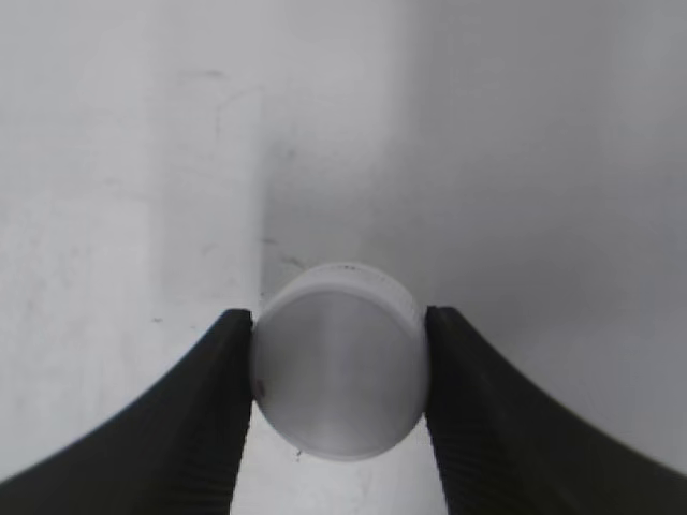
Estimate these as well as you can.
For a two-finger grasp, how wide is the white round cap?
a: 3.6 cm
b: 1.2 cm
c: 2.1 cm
a
